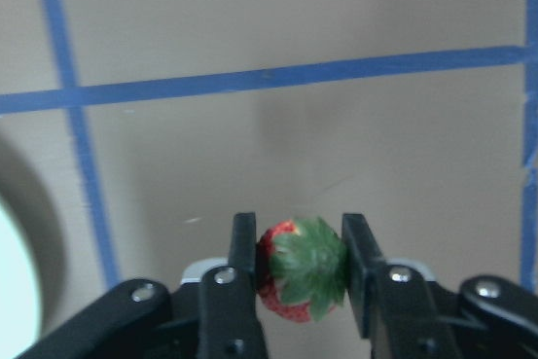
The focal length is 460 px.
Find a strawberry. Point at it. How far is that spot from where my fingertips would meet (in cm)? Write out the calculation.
Where the fingertips would meet: at (300, 242), depth: about 15.9 cm
Strawberry: at (302, 252), depth: about 14.5 cm
Forward = object depth - fingertip depth = 14.5 - 15.9 = -1.4 cm
Right of the fingertips: about 0.0 cm
Down from the fingertips: about 0.0 cm
Straight-line distance = sqrt(forward^2 + right^2 + down^2) = sqrt((-1.4)^2 + 0.0^2 + 0.0^2) = 1.4 cm
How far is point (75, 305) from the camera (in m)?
0.255
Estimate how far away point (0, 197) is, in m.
0.237
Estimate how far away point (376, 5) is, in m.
0.224
